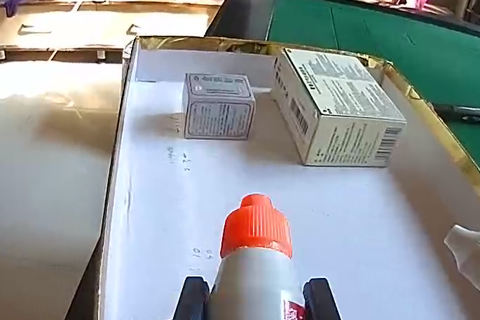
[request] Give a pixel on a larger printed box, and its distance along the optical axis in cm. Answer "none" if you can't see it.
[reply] 340,116, 27.0 centimeters
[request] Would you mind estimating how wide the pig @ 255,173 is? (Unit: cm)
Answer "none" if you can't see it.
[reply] none
